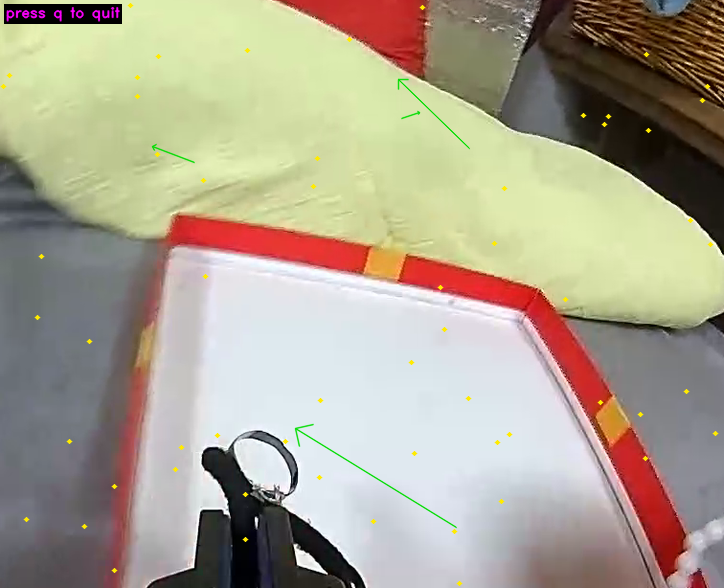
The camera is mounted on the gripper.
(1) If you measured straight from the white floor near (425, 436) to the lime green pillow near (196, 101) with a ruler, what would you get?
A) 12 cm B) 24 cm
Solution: B)
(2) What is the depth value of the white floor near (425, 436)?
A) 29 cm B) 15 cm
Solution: A)
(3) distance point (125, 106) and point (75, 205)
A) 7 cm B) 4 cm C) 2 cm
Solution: A)
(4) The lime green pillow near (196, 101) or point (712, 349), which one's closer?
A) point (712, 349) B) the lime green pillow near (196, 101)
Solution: B)
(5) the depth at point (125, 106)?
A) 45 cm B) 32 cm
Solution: B)
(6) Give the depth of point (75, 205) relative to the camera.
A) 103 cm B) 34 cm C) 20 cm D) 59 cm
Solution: B)
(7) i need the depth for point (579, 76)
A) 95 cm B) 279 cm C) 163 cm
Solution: A)
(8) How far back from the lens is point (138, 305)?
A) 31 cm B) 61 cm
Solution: A)
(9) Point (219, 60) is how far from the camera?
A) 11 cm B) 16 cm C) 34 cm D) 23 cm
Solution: C)
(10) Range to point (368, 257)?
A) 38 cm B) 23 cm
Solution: A)
